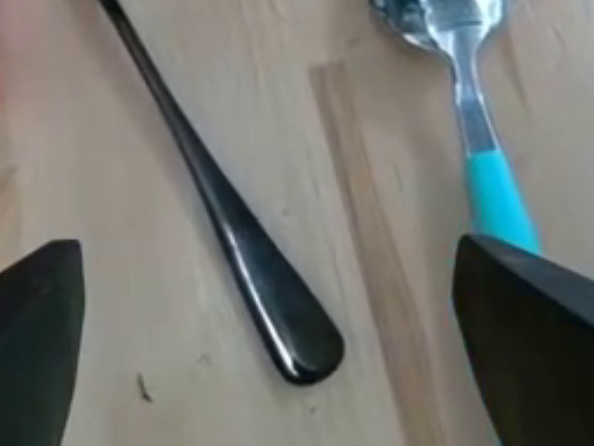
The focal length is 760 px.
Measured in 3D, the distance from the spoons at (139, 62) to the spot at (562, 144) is 12 cm.
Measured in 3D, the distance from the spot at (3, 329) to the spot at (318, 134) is 15 cm.
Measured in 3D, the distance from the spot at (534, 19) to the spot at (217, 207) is 11 cm.
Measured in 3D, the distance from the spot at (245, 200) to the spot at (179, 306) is 3 cm.
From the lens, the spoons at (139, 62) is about 21 cm away.
